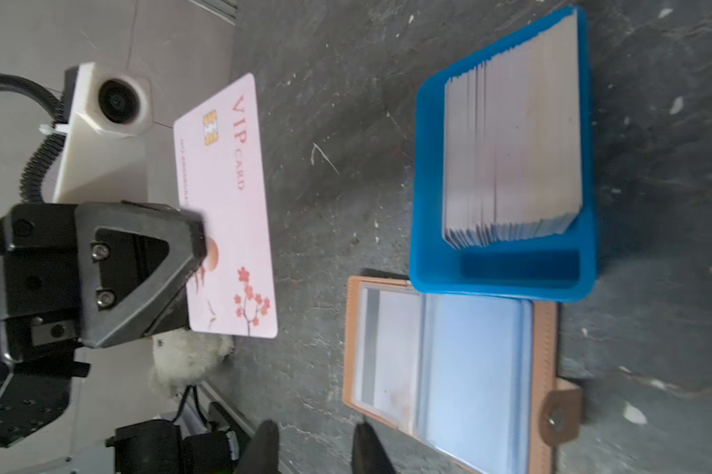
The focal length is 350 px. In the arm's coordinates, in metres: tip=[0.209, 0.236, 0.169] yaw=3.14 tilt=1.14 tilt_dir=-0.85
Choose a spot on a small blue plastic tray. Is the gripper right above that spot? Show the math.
Small blue plastic tray: pixel (545, 268)
Where the gripper would land: (568, 398)
Gap right in the image ≈ 0.000 m
Gap up in the image ≈ 0.064 m
Image right, in the arm's axes = (cos(yaw), sin(yaw)) = (cos(3.14), sin(3.14)) = (-1.000, 0.002)
Image up, in the arm's axes = (-sin(yaw), cos(yaw)) = (-0.002, -1.000)
Move = gap right × image right + gap up × image up = 0.000 × (-1.000, 0.002) + 0.064 × (-0.002, -1.000) = (0.000, -0.064) m
Goal = tip + move = (0.209, 0.236) + (0.000, -0.064) = (0.209, 0.172) m
Distance to move = √(0.000² + (-0.064)²) = 0.064 m
Lined up (within 0.02 m)? 0.064 ≥ 0.02, so no
